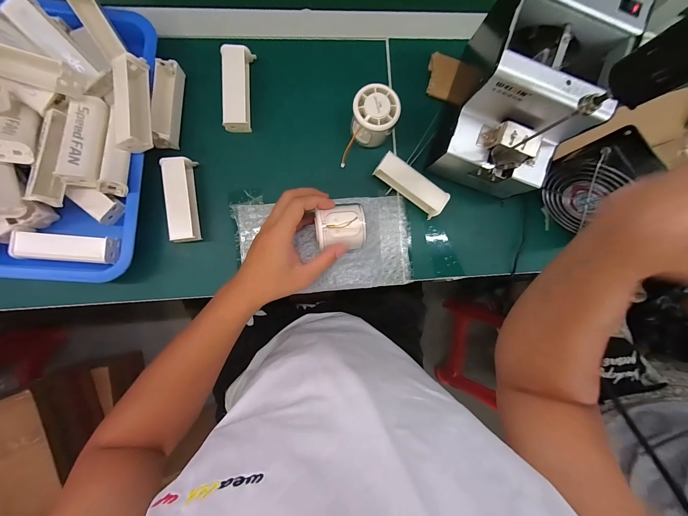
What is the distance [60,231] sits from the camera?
1.225 ft

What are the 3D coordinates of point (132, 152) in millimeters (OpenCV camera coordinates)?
(-250, -125, 343)

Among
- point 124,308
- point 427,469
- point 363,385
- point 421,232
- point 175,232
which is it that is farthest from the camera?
point 124,308

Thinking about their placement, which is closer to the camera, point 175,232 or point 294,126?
point 175,232

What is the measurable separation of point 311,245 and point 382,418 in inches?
8.80

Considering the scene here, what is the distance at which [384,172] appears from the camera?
1.216ft

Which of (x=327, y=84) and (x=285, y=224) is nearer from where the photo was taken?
(x=285, y=224)

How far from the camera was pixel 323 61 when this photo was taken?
410 millimetres

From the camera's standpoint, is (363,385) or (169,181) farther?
(169,181)

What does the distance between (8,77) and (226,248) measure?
0.282 metres

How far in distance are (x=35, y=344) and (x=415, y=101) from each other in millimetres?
1451

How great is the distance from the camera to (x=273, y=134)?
0.403m

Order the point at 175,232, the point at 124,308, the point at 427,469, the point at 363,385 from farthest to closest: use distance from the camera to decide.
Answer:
the point at 124,308
the point at 175,232
the point at 363,385
the point at 427,469

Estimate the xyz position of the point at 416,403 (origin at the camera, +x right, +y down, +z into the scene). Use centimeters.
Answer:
(7.2, 14.5, 28.8)

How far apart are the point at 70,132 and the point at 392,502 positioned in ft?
1.527

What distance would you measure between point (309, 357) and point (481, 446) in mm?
192

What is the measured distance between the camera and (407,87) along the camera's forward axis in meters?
0.413

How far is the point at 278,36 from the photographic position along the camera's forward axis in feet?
1.316

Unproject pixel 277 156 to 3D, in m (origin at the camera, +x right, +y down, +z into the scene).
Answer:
(-0.093, -0.141, 0.404)

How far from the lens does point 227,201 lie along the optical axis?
386mm

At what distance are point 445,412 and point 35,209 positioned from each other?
19.79 inches

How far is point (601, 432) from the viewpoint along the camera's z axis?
26.0 cm

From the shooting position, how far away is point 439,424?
0.856 feet
